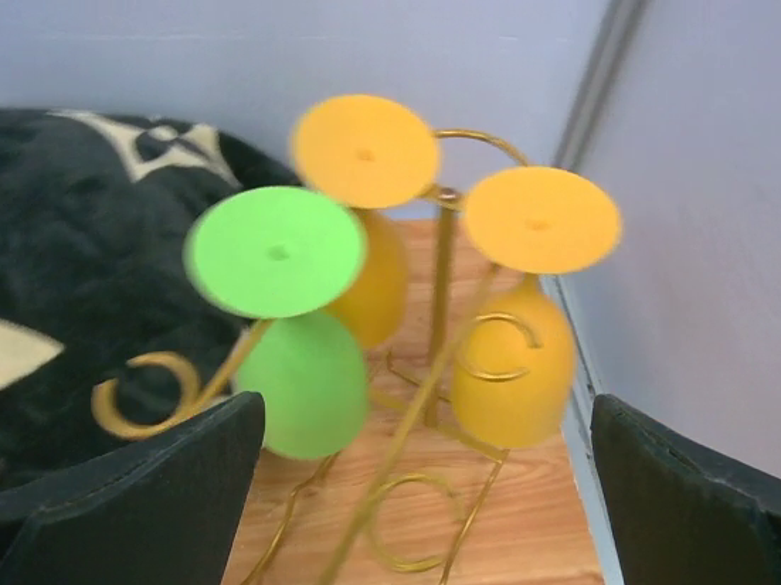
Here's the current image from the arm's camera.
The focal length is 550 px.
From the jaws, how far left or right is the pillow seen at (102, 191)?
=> Should be 0.246 metres to the left.
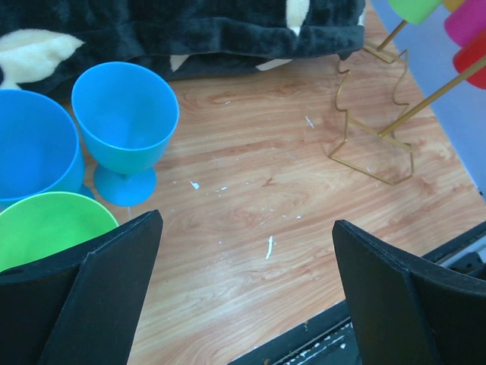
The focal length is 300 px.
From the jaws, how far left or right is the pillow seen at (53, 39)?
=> Should be 0.181 metres to the left.
